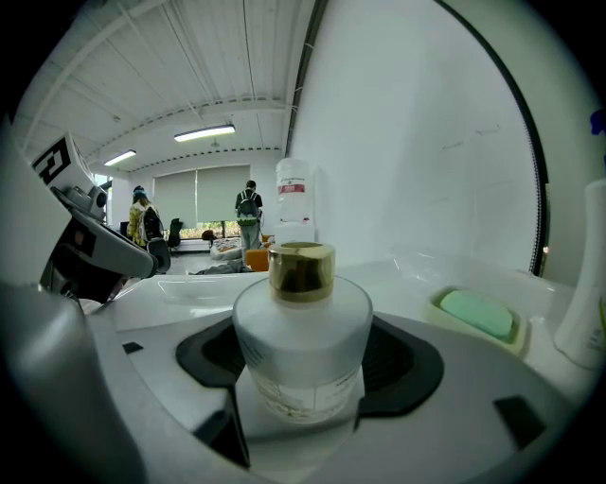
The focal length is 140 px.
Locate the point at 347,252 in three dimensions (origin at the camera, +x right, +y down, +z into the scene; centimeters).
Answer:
(18.5, 5.2, 60.0)

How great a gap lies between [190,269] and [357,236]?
329.7 cm

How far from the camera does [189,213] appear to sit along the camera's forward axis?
354.4cm

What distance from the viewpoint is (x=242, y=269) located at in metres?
1.01

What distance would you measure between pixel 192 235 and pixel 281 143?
367.9cm

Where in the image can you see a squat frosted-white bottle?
[301, 339]

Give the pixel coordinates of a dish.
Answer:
(519,338)

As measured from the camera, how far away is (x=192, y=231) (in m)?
3.65

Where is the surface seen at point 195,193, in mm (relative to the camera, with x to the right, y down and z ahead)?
(-3179, -1398, 3481)

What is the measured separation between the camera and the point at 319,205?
0.97 metres

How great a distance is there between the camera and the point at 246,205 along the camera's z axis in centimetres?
240.0

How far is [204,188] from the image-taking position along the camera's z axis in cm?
352.2

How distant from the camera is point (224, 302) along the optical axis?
175 mm

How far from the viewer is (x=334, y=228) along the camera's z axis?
2.401ft

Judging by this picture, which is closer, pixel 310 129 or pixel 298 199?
pixel 298 199

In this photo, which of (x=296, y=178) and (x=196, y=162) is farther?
(x=196, y=162)

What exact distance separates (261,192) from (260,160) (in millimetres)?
928

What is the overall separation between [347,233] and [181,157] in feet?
16.93

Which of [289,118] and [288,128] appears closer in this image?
[289,118]
